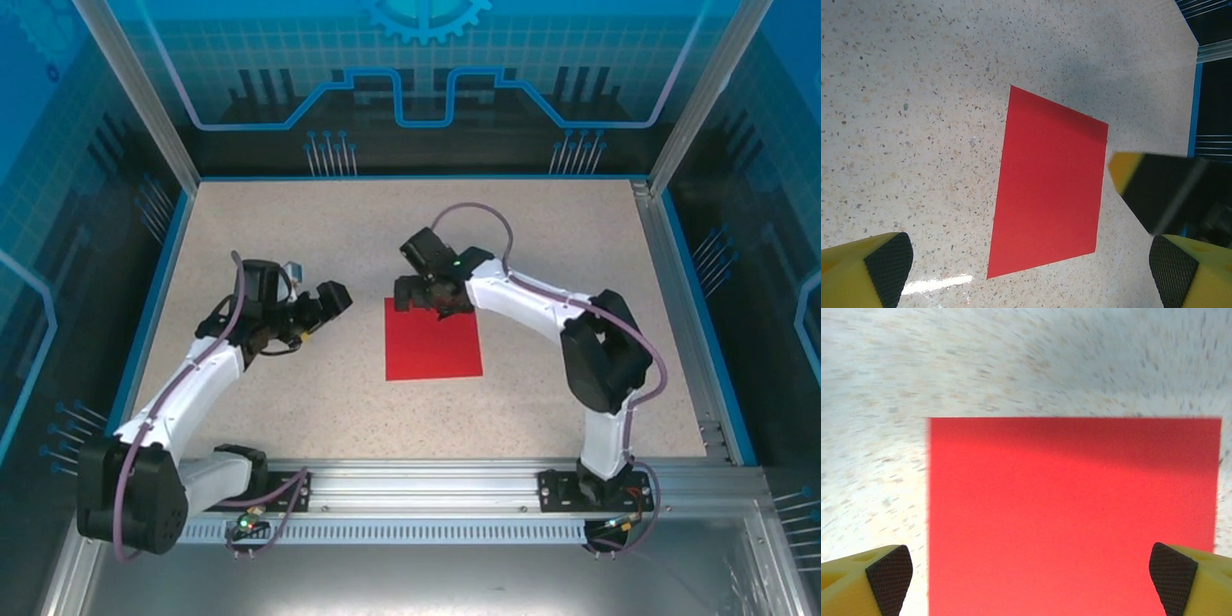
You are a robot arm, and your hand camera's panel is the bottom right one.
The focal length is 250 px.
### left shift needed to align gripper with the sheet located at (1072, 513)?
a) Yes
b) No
b

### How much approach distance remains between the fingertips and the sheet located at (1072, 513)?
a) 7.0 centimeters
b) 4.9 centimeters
a

